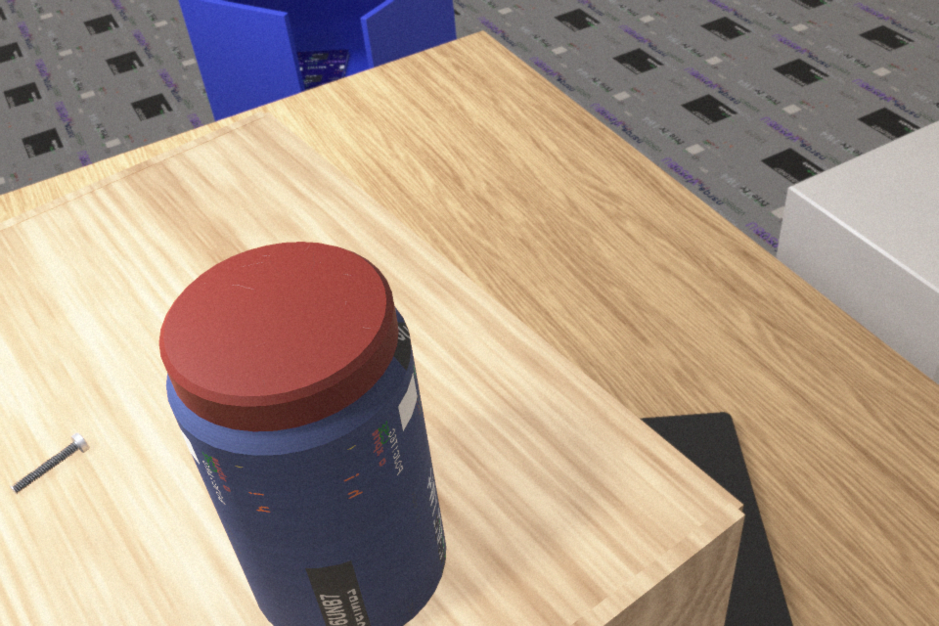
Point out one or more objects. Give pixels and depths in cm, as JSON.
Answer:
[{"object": "jar", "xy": [309, 432], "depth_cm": 28.5}]

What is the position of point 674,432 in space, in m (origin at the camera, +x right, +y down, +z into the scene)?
(0.244, 0.143, 1.165)

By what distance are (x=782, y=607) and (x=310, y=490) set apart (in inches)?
32.37

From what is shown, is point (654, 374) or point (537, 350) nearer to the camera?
point (537, 350)

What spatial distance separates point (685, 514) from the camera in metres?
0.399

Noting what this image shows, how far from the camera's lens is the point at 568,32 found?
3.736 m

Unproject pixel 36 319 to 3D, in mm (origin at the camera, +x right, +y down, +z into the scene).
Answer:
(-230, 3, 520)

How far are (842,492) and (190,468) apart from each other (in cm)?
86.7

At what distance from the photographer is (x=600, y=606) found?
0.372m

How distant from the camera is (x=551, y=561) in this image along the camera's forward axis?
38.8 centimetres

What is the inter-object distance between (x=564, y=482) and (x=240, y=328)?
17.6 cm

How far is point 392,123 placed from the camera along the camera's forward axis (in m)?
1.733

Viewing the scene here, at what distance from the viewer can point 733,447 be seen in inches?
44.99

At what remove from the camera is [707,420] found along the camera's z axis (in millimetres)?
1175

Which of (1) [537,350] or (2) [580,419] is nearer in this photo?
(2) [580,419]

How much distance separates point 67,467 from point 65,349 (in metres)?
0.081

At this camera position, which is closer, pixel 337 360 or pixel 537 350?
pixel 337 360

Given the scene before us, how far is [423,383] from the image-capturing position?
46.3 cm
